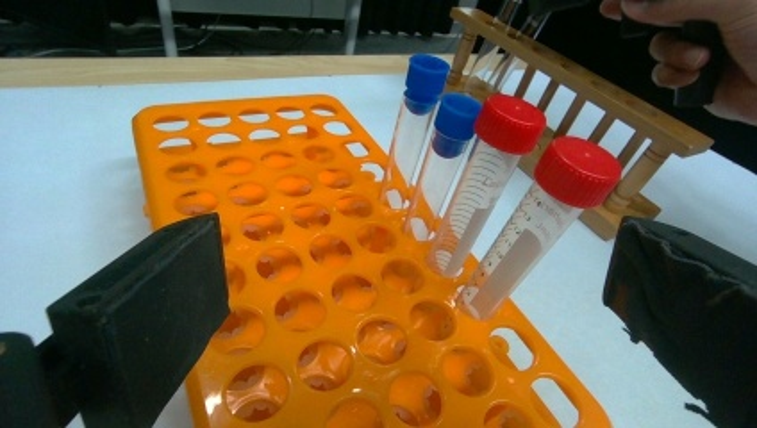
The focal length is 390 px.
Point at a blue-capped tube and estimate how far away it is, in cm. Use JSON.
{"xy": [429, 68], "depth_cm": 14.9}
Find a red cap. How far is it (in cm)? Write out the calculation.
Pixel: (577, 173)
Endpoints: (545, 150), (607, 192)
Apparent size = √((607 - 545)² + (192 - 150)²) = 75 px
Physical size ≈ 2.0 cm
Depth = focal length · physical size / apparent size = 390 · 2.0 / 75 = 10.4 cm
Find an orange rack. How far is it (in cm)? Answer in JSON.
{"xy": [345, 348], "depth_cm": 13.4}
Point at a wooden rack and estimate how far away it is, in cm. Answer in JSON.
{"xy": [677, 139], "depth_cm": 23.9}
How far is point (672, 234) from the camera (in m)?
0.073
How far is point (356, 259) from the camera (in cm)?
16.3
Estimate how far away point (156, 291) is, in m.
0.063
